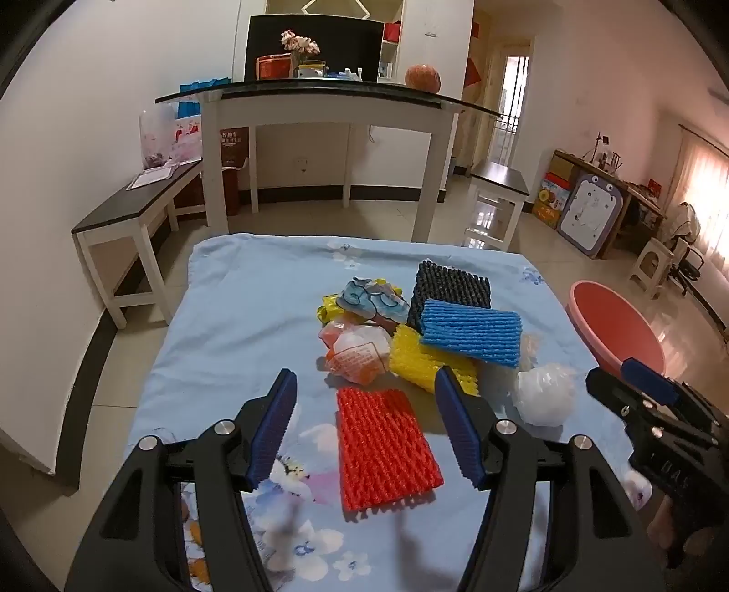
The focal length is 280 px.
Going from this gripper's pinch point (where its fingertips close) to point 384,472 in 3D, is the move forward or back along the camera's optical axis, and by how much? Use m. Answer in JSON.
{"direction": "forward", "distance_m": 0.032}

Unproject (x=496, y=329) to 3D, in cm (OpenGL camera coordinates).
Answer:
(11.4, -2.4, -22.2)

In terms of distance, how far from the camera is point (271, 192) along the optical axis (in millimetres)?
1695

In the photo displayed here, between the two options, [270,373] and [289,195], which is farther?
[289,195]

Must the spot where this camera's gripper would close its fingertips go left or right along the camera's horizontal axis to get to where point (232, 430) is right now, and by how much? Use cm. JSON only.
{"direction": "left", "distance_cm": 3.9}

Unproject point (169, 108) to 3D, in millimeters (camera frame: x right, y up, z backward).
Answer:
(-1052, 1038, -954)

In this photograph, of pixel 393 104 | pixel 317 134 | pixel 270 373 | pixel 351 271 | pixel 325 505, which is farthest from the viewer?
pixel 317 134

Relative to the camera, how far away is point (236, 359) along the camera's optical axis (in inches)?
9.56

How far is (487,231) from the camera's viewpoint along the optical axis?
1740 millimetres

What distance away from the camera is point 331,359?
0.23 m

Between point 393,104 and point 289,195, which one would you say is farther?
point 289,195

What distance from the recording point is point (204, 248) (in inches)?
14.51

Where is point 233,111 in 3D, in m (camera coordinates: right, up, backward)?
(-0.302, 0.436, -0.481)

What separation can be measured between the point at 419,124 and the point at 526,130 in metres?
2.41

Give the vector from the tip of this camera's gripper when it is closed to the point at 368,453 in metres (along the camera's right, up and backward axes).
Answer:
(0.003, -0.070, -0.041)

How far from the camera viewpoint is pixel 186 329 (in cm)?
25.5

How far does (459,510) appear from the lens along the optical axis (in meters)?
0.15

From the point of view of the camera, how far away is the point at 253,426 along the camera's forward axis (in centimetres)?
7.6

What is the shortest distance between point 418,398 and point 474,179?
1299 mm

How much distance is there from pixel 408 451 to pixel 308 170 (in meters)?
1.84

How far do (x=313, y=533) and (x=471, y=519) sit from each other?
11.3 cm

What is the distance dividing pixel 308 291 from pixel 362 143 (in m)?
1.70

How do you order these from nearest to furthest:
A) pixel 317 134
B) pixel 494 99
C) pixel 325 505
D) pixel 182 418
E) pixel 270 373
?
pixel 325 505, pixel 182 418, pixel 270 373, pixel 317 134, pixel 494 99

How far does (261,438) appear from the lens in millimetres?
72

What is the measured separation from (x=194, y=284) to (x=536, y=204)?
294.0cm

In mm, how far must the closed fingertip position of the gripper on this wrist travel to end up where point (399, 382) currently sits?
124

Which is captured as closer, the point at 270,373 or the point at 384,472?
the point at 384,472
